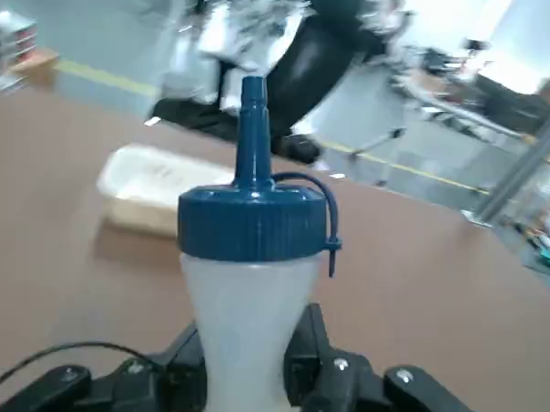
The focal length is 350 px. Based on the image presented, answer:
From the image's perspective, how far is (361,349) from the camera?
45.8cm

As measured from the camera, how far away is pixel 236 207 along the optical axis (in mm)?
94

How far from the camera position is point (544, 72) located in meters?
3.967

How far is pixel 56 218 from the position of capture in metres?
0.449

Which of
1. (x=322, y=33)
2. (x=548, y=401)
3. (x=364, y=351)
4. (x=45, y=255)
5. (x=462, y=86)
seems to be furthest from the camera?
(x=462, y=86)

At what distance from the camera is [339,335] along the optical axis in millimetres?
465

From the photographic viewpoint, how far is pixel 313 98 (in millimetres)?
1310

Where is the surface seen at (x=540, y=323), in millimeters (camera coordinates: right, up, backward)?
(508, -225, -657)

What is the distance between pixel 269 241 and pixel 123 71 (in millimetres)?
3145

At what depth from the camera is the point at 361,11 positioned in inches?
45.09

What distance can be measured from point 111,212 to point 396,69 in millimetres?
6425

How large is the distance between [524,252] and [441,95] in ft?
4.671

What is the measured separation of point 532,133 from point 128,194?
298.4 cm

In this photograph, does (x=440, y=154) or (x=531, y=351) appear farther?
(x=440, y=154)

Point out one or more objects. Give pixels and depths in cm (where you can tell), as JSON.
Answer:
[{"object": "dark blue cap", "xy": [249, 220], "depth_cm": 9.4}, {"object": "transparent sauce bottle", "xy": [246, 296]}]

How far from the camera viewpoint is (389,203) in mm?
826

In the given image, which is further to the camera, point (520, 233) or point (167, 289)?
point (520, 233)

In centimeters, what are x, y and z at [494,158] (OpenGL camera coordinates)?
(190.8, 41.1, -300.8)
